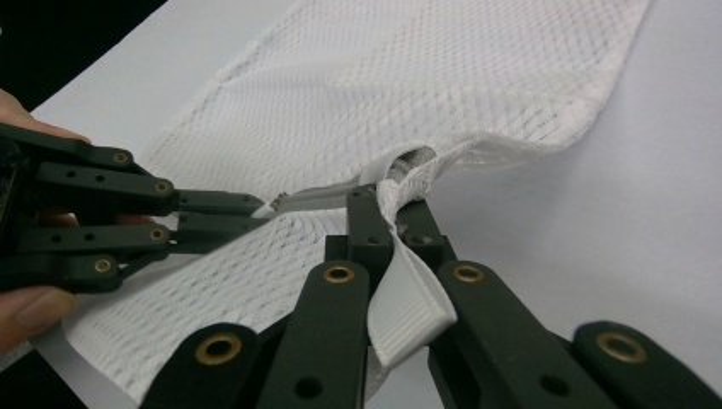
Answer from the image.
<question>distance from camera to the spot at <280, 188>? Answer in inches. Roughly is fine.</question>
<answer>Roughly 9 in.</answer>
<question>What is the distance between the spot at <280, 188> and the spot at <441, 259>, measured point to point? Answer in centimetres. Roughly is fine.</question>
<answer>Close to 15 cm.</answer>
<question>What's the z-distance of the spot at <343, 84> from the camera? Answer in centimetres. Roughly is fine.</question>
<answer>About 26 cm from the camera.</answer>
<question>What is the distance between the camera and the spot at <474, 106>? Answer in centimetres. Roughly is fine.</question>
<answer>That's 21 cm.</answer>
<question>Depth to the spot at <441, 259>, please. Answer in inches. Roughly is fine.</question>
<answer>3 in, roughly.</answer>
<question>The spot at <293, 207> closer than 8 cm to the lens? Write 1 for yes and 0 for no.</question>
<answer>0</answer>
